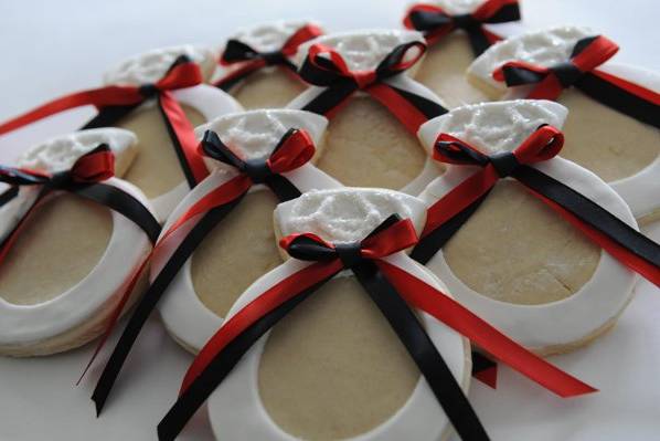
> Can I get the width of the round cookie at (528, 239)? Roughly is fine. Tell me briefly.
My estimate is 8 centimetres.
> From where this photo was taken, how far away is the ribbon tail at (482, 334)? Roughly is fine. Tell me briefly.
The camera is 30 centimetres from the ribbon tail at (482, 334).
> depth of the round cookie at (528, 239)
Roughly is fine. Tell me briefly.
It's about 33 centimetres away.
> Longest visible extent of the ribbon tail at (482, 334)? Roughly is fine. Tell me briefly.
Approximately 7 centimetres.
